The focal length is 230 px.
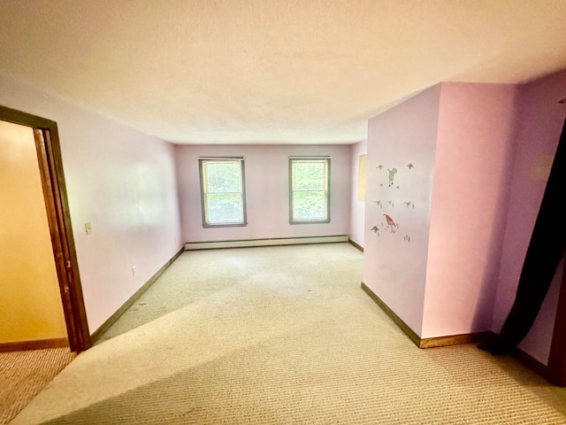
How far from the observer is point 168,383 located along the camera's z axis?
5.63 ft

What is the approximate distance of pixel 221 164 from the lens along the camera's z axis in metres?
4.87

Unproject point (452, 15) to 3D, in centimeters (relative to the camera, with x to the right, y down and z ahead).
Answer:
(71, -83, 97)

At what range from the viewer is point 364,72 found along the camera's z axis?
4.92ft

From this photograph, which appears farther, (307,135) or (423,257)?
(307,135)

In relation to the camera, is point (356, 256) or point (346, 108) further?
point (356, 256)

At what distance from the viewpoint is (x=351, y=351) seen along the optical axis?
201 cm

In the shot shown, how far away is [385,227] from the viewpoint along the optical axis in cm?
256

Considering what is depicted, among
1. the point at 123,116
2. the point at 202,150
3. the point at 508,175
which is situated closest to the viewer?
the point at 508,175

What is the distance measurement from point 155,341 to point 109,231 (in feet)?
4.07

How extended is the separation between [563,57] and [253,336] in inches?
119

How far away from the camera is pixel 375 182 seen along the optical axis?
275 cm

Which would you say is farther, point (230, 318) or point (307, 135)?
point (307, 135)

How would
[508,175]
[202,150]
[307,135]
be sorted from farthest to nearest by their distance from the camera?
[202,150]
[307,135]
[508,175]

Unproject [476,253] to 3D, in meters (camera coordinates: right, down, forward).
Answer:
(1.66, 0.35, 1.99)

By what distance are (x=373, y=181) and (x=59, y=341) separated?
11.7ft

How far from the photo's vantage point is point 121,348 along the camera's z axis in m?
2.10

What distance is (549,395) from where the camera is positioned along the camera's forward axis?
1.56m

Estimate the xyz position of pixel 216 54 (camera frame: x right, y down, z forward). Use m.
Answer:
(-0.36, -0.86, 1.26)

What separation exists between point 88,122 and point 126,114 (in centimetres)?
34

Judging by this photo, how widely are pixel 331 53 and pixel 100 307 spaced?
115 inches

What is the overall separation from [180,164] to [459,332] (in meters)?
4.96

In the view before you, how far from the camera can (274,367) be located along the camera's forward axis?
72.7 inches
